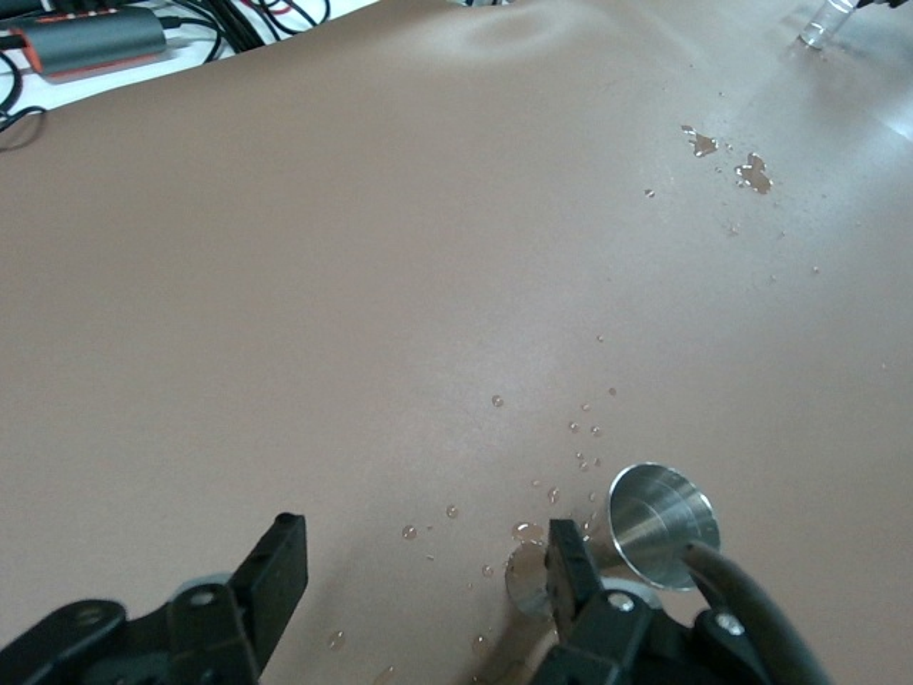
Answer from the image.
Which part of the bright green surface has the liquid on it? The surface is actually tan or brownish rather than bright green, and the liquid is scattered over its right side and lower middle.
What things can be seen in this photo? A shiny metal cup, black gripper jaws, drops of liquid on a tan surface, a clear object at the top right, and cables with a grey and orange device.
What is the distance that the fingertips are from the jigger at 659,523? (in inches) 4.3 inches
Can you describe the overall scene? Black gripper jaws reach in from the bottom over a smooth tan surface, with a shiny metal cup at the right jaw. Drops and small puddles of clear liquid are scattered over the surface. Dark cables and a grey and orange device sit on a white area at the top left, and part of a clear object shows at the top right.
